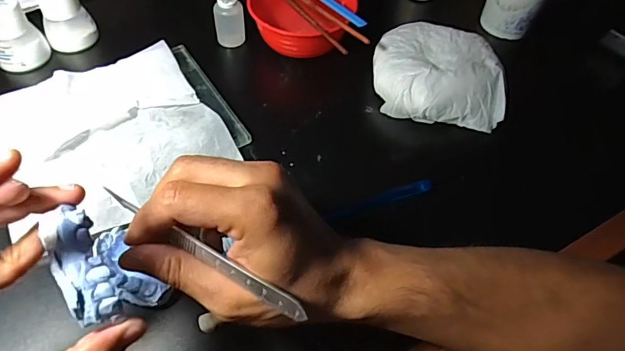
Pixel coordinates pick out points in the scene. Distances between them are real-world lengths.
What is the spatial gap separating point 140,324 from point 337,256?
108mm

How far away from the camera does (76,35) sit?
46.4 cm

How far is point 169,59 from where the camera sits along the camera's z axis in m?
0.43

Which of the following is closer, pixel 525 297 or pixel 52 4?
pixel 525 297

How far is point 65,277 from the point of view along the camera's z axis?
0.20 meters

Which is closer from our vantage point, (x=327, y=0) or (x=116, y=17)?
(x=327, y=0)

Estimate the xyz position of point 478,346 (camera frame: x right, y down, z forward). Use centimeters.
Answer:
(9.9, 10.2, 27.4)

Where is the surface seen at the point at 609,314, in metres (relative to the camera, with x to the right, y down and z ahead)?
(0.171, 0.080, 0.266)

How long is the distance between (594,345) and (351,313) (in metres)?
0.14

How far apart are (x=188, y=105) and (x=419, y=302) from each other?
26.5 centimetres

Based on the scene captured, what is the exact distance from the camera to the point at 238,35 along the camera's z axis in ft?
1.57

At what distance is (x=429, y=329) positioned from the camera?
0.893 ft

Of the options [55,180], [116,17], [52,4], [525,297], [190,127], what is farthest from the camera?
[116,17]

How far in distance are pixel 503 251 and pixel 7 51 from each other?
47.0 cm

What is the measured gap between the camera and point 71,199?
0.727 ft

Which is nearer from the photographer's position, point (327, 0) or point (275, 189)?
point (275, 189)

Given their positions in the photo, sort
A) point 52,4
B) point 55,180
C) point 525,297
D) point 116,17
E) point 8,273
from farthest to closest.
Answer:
point 116,17 → point 52,4 → point 55,180 → point 525,297 → point 8,273

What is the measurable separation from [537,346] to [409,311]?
8.1 centimetres

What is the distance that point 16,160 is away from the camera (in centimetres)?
17.4

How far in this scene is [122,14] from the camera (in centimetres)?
55.5

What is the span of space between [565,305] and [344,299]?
131mm

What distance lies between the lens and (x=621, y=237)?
14.51 inches

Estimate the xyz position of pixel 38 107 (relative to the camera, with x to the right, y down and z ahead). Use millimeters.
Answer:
(-240, -59, 380)
